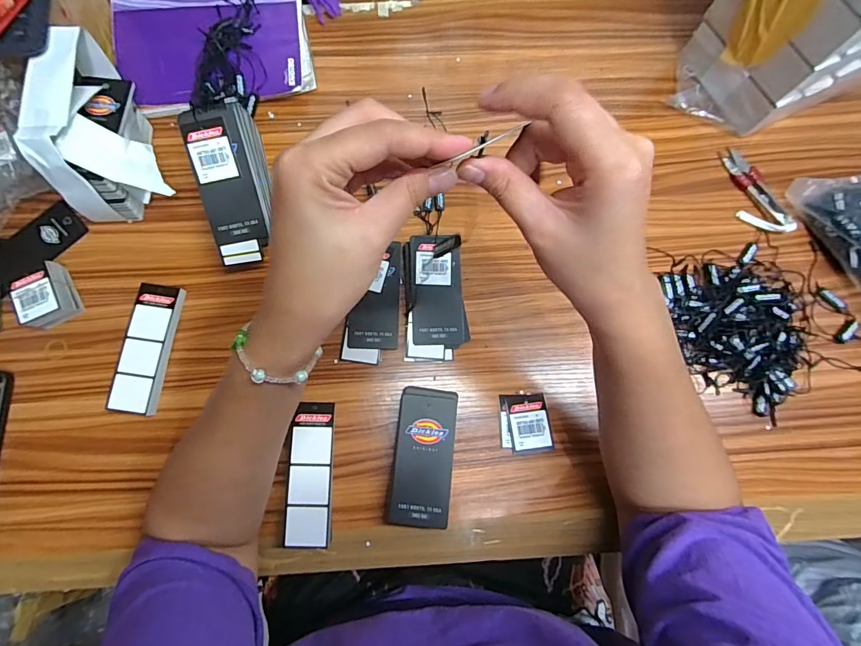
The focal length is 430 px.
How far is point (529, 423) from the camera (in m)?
0.398
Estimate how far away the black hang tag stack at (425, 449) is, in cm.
38.4
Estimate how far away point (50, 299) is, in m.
0.386
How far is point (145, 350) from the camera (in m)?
0.391
